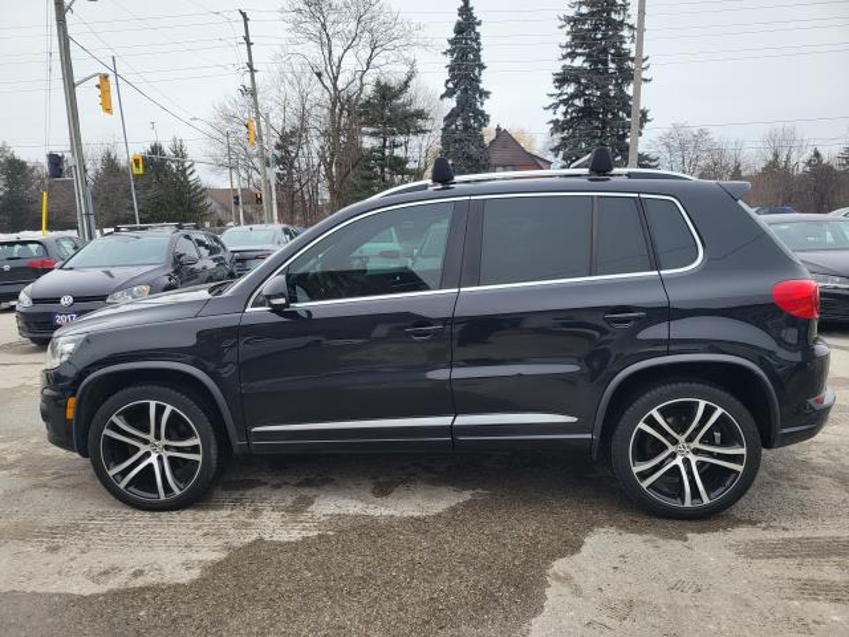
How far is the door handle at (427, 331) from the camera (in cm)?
300.3
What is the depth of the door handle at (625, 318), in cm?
290.7
